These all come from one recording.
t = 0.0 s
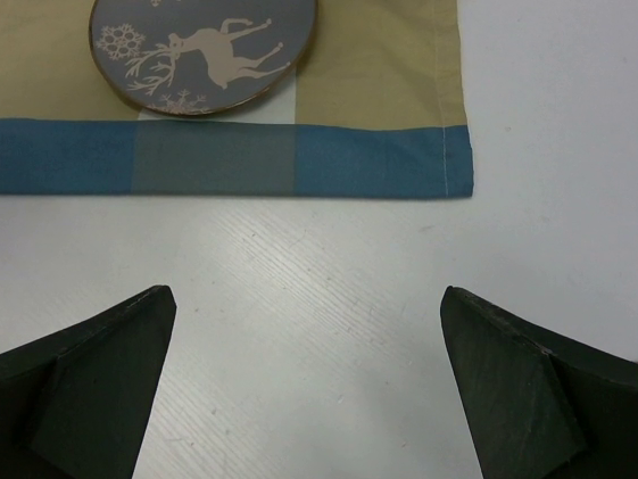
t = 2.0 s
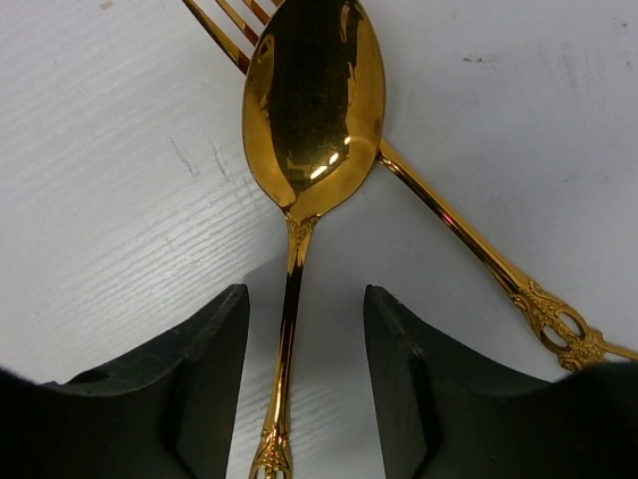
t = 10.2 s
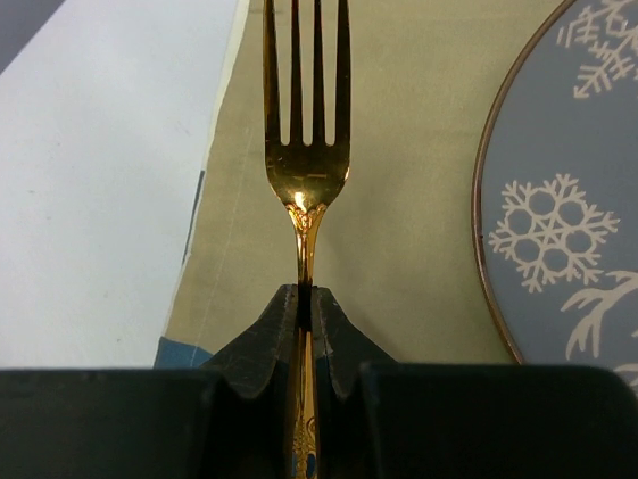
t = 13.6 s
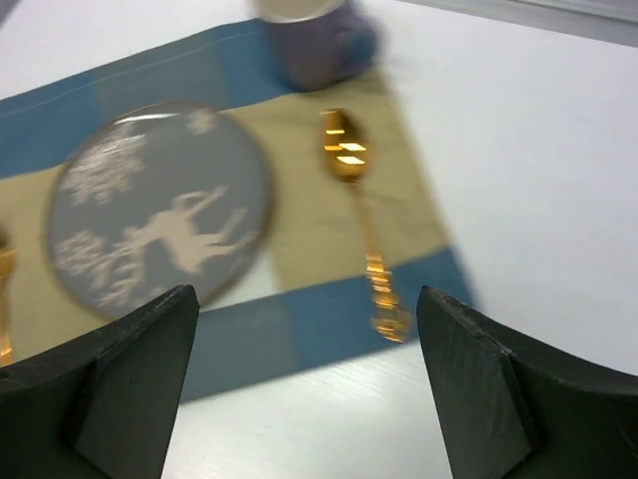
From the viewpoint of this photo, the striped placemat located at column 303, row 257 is 377 mm away.
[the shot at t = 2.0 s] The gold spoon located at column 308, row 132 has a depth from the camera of 129 mm.
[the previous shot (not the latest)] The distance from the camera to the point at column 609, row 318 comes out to 153 mm.
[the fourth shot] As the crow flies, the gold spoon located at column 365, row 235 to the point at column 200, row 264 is 142 mm.
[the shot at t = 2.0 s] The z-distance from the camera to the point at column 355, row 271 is 151 mm.
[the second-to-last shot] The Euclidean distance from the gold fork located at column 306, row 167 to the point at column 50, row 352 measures 197 mm.
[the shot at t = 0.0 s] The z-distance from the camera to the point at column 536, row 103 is 393 mm.
